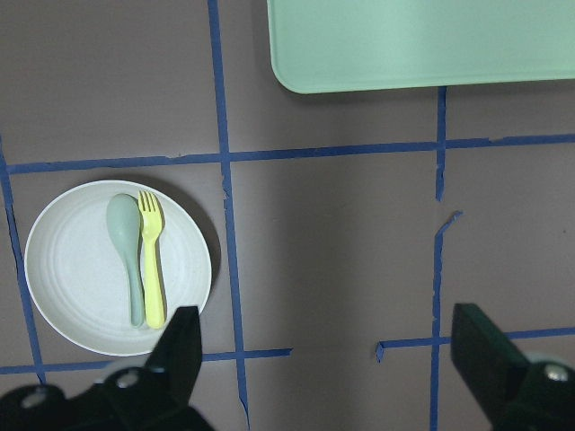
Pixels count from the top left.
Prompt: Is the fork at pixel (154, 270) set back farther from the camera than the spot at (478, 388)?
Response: Yes.

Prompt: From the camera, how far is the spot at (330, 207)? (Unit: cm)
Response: Approximately 48 cm.

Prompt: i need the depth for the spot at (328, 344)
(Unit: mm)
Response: That's 511 mm.

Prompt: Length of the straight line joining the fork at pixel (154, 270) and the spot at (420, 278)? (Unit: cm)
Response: Estimated: 31 cm.

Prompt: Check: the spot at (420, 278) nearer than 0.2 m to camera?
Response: No.

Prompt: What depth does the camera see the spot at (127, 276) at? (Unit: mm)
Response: 474 mm or so.

